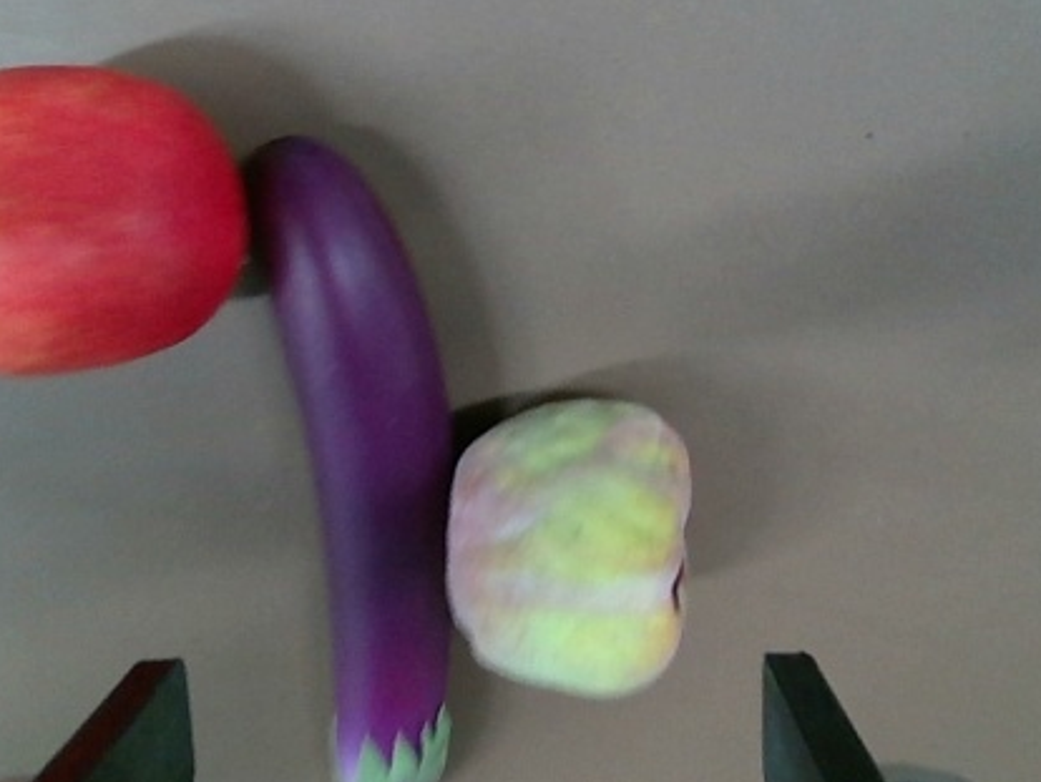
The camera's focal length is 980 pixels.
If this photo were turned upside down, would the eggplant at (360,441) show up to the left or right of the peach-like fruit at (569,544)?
Right
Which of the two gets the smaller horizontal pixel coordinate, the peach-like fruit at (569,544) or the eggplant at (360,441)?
The eggplant
